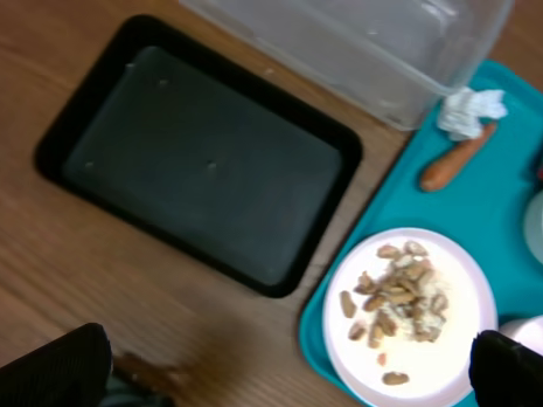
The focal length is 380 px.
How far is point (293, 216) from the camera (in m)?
0.397
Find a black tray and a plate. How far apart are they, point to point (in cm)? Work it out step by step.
Black tray: at (182, 144), depth ≈ 38.9 cm
Plate: at (437, 387), depth ≈ 39.3 cm
Gap in the image plane ≈ 36.4 cm
Depth gap = 39.3 − 38.9 = 0.4 cm
Straight-line distance = √(gap in the image plane² + depth gap²) = √(36.4² + 0.4²) = 36.4 cm
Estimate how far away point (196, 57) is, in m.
0.392
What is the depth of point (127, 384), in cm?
33.2
